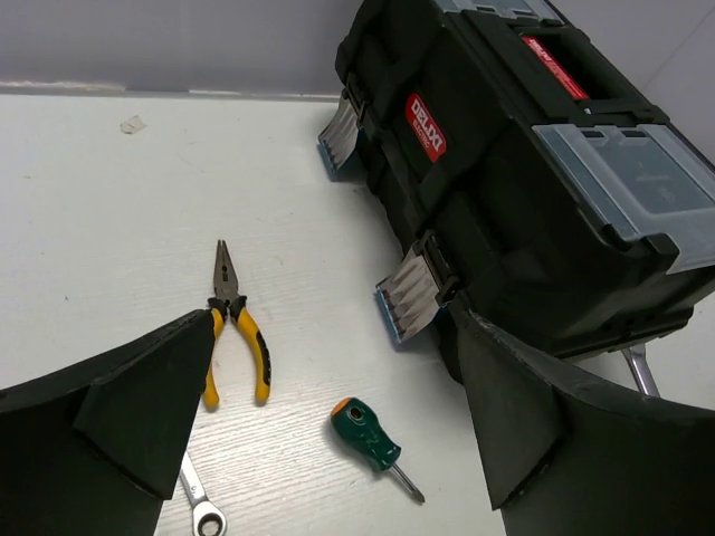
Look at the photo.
Which object has less sideways clearance from the picture's left border, the green screwdriver seen at (374, 433) or the small wrench seen at (199, 503)?
[A] the small wrench
[B] the green screwdriver
[A]
If every pixel's x is replaced by the image width minus x, which side of the small wrench seen at (199, 503) does the green screwdriver seen at (374, 433) land on, right or left?
[A] left
[B] right
[A]
